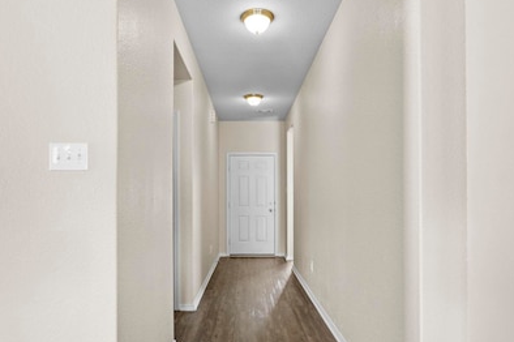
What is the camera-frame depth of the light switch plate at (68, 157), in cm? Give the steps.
Opposite edges: (48, 156), (88, 156)
Actual size across the line of sight ~ 16.8 cm
Size in the image = 88 - 48 = 40 px
Focal length ~ 420 px
Depth = focal length * actual size / size in the image = 420 * 16.8 / 40 = 176.4 cm
